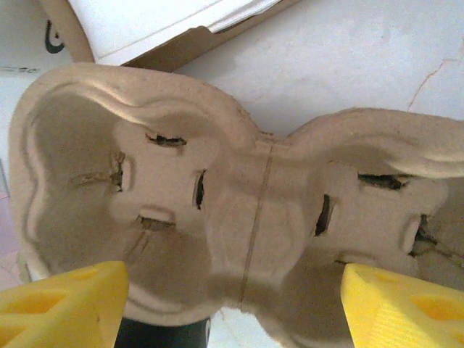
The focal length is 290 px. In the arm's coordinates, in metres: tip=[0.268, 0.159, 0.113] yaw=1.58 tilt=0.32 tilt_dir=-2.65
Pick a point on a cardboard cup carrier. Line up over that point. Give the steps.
Cardboard cup carrier: at (239, 210)
Where the gripper would land: (240, 253)
Error right in the image ≈ -0.001 m
Error up in the image ≈ 0.017 m
Image right, in the arm's axes = (cos(yaw), sin(yaw)) = (cos(1.58), sin(1.58)) = (-0.009, 1.000)
Image up, in the arm's axes = (-sin(yaw), cos(yaw)) = (-1.000, -0.009)
Move = error right × image right + error up × image up = -0.001 × (-0.009, 1.000) + 0.017 × (-1.000, -0.009) = (-0.017, -0.001) m
Target = tip + move = (0.268, 0.159) + (-0.017, -0.001) = (0.251, 0.158) m
Distance to move = √((-0.017)² + (-0.001)²) = 0.017 m
Lined up to begin with (within 0.02 m)? 0.017 < 0.02, so yes
